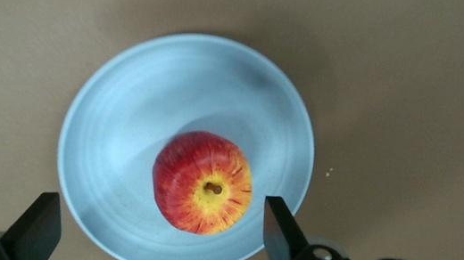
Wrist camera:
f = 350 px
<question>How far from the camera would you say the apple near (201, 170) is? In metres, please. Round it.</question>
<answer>0.23 m</answer>
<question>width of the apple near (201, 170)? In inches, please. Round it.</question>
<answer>3 in</answer>
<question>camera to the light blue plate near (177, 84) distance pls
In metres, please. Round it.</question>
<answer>0.28 m</answer>
